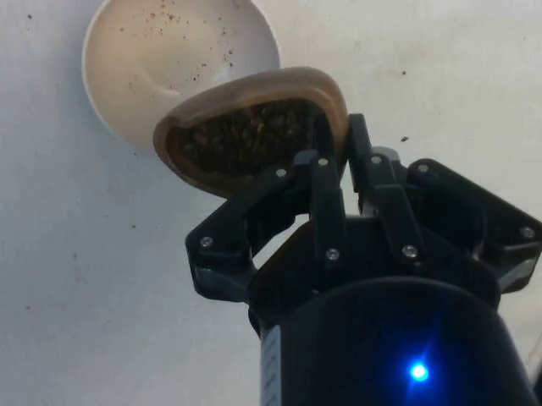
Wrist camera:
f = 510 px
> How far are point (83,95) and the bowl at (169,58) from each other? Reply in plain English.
The actual distance between point (83,95) and the bowl at (169,58) is close to 69 mm.
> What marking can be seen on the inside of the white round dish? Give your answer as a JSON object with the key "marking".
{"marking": "scattered dark specks"}
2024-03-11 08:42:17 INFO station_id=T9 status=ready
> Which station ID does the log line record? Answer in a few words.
T9
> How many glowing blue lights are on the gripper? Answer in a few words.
One blue light
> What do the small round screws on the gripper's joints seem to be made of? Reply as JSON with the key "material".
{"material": "metal"}
